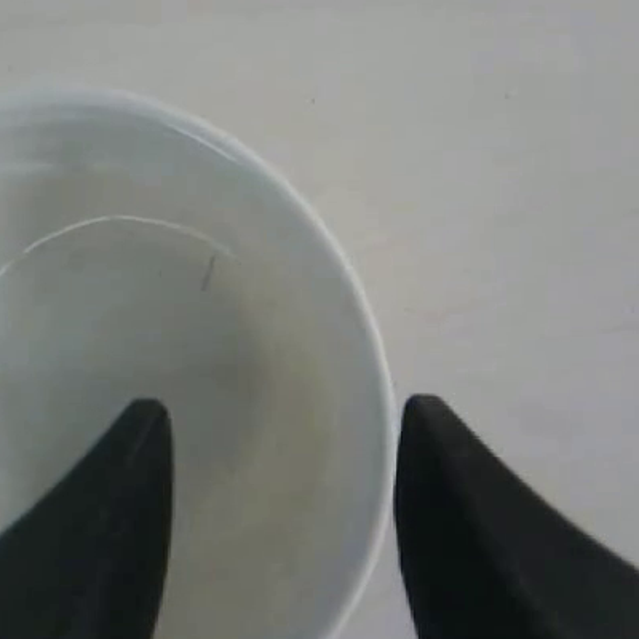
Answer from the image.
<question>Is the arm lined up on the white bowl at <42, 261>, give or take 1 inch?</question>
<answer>no</answer>
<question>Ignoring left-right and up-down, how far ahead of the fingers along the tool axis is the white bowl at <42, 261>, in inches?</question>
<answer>3.4 inches</answer>
